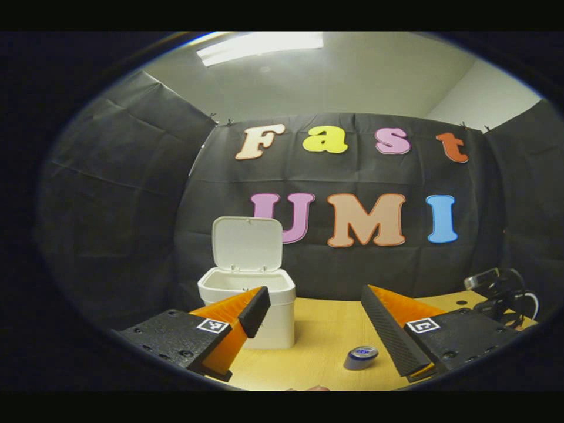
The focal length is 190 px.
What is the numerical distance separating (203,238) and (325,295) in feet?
2.34

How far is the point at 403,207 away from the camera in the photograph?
2.295 feet

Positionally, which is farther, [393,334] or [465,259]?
[465,259]

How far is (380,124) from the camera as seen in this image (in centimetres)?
85.8

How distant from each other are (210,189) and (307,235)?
627 millimetres

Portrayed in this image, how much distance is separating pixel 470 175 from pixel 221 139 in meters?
1.55

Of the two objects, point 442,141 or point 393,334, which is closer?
point 393,334

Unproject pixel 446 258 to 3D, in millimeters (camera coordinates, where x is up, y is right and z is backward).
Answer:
(-249, 734, -568)

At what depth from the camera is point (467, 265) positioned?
50.8cm

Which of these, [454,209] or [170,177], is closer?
[454,209]

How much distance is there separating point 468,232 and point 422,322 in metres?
0.94

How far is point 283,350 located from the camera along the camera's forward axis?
15.86 inches

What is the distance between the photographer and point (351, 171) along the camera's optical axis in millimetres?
834

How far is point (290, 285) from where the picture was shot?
0.39 meters

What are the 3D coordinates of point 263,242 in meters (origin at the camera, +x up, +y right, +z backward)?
(-0.098, -0.053, -0.507)

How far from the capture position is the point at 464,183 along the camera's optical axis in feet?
1.94

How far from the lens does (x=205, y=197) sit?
3.302 ft

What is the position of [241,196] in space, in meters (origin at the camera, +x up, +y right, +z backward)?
(0.089, -0.220, -0.970)

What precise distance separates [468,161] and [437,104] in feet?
6.42

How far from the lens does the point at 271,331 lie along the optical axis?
0.36 m

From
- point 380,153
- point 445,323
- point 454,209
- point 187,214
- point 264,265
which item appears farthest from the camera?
point 187,214

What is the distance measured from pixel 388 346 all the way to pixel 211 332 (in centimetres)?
9.6

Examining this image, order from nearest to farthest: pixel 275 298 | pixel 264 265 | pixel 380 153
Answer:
pixel 275 298, pixel 264 265, pixel 380 153
